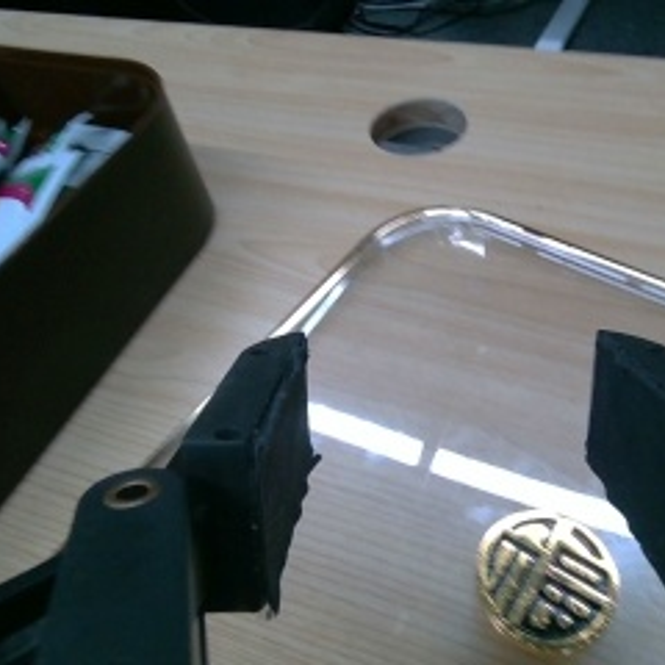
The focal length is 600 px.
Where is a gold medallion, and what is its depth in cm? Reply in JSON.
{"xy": [547, 574], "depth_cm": 14.6}
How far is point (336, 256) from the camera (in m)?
0.258
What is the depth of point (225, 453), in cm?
7.0
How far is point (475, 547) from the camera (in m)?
0.177
